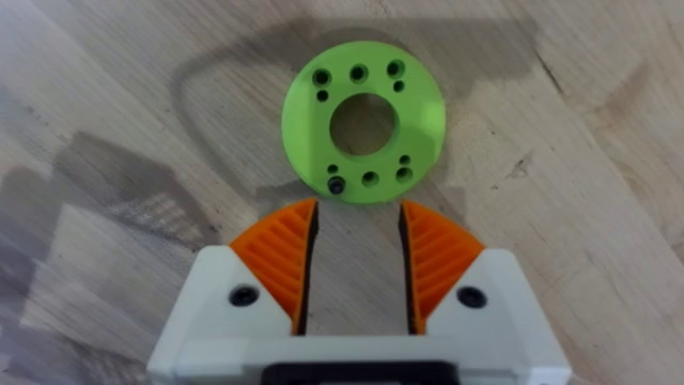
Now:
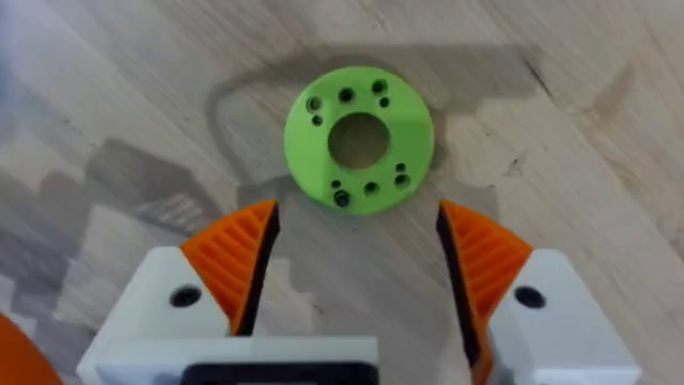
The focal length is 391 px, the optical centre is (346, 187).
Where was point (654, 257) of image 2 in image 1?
[656, 261]
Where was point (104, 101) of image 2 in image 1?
[72, 88]
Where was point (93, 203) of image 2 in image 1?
[62, 202]
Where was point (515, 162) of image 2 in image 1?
[521, 162]
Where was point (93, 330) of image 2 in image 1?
[67, 337]
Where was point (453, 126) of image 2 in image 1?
[459, 122]
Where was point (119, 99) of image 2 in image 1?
[89, 88]
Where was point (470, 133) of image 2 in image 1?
[475, 131]
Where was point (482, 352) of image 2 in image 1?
on the gripper
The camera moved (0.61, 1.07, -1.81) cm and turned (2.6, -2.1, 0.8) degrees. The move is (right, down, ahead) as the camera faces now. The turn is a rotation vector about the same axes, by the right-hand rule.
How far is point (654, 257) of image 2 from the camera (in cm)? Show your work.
Same point in image 1: (656, 261)
Lens distortion: small
Corrected for the turn = (656, 261) rotated by (-2.6, 2.1, -0.8) degrees = (684, 278)
Parallax in x = 684 - 654 = 30 px
Pixels from centre = 684 - 346 = 338 px
Depth = (focal length × move right - pixels from centre × move ahead) / parallax = (391 × 0.61 - 338 × (-1.81)) / 30 = (238.51 - (-611.78)) / 30 = 850.29 / 30 = 28.3 cm
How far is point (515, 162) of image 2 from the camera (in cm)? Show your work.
Same point in image 1: (521, 162)
Lens distortion: small
Corrected for the turn = (521, 162) rotated by (-2.6, 2.1, -0.8) degrees = (538, 177)
Parallax in x = 538 - 515 = 23 px
Pixels from centre = 538 - 346 = 192 px
Depth = (focal length × move right - pixels from centre × move ahead) / parallax = (391 × 0.61 - 192 × (-1.81)) / 23 = (238.51 - (-347.52)) / 23 = 586.03 / 23 = 25.5 cm
